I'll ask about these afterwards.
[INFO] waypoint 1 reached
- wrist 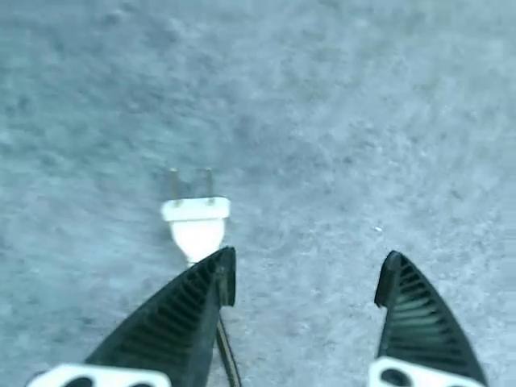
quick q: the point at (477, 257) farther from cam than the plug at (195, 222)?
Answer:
Yes
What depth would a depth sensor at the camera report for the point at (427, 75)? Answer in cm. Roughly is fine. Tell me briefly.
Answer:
Estimated at 14 cm.
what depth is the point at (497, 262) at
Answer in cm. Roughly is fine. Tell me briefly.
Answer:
Approximately 17 cm.
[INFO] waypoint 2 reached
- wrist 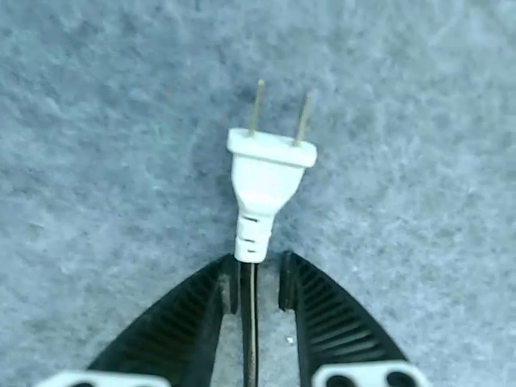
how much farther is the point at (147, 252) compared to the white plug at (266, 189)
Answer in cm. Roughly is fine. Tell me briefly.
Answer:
by 2 cm
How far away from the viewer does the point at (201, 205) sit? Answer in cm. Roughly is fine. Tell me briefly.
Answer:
Approximately 11 cm.
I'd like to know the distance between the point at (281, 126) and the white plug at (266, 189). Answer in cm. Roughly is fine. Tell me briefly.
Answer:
Just about 2 cm.
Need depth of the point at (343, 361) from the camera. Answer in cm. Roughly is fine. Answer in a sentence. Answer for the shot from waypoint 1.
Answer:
That's 17 cm.
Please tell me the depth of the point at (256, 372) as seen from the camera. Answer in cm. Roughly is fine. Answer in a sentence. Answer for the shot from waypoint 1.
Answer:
It's about 17 cm away.
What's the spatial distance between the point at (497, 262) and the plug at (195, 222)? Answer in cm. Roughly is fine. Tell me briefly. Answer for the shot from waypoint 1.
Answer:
Around 14 cm, point to point.
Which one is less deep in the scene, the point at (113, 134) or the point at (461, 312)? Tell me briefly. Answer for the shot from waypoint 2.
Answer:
Going with the point at (113, 134).
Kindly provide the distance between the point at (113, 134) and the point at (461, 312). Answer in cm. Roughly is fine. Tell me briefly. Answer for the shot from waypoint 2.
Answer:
13 cm
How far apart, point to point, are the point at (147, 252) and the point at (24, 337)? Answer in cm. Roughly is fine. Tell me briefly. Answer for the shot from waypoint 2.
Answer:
Approximately 6 cm.
